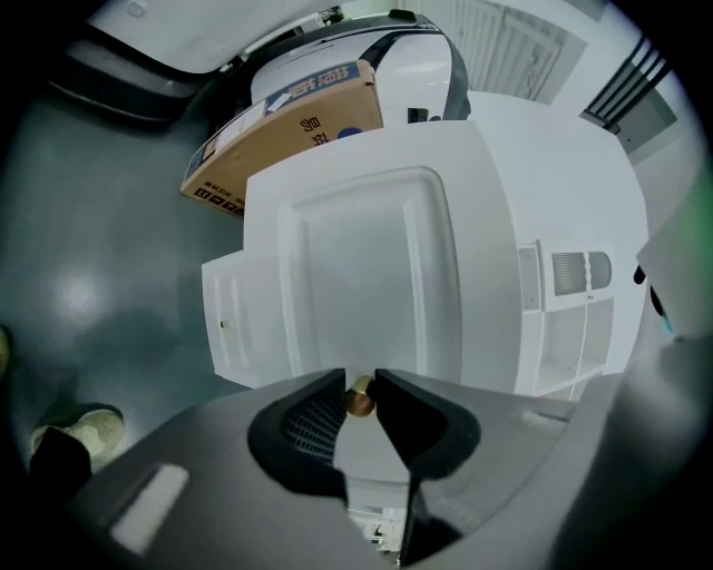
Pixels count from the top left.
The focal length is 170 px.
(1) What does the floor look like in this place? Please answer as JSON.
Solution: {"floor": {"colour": "dark grey-green", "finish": "smooth and slightly shiny"}}
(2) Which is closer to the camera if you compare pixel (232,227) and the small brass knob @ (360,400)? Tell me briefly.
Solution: The small brass knob @ (360,400).
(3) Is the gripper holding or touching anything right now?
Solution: Yes, its black fingers are closed around a small round brass-coloured knob.
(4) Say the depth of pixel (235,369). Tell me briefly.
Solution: Looks like 0.412 m.
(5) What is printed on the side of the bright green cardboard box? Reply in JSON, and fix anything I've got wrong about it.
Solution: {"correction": "The cardboard box is brown, not bright green", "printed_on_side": "dark Chinese characters and symbols, with a blue band"}
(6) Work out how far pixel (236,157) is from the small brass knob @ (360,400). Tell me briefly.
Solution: Around 0.587 m, point to point.
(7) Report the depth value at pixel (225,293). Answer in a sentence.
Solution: Pixel (225,293) sits about 0.415 m away.
